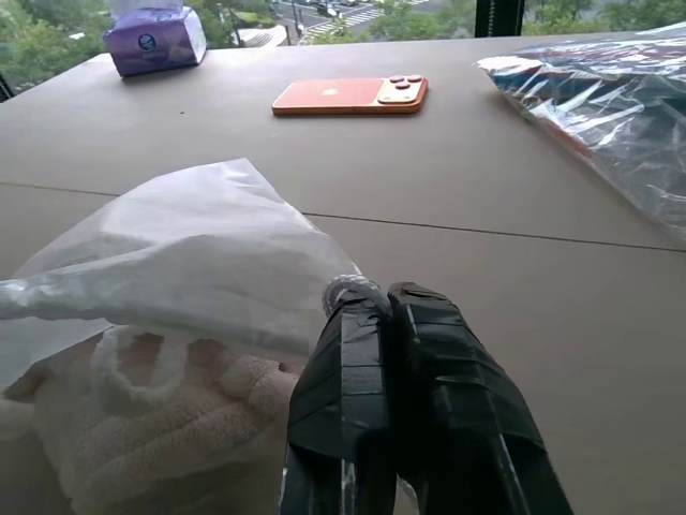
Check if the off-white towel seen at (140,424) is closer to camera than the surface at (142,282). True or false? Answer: False
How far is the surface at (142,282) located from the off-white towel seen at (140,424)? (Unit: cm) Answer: 5.4 centimetres
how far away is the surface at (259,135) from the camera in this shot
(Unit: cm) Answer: 43.8 centimetres
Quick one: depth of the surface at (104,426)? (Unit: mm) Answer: 140 millimetres
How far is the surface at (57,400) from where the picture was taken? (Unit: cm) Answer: 14.4 centimetres
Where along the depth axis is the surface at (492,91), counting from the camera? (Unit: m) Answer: 0.435 metres
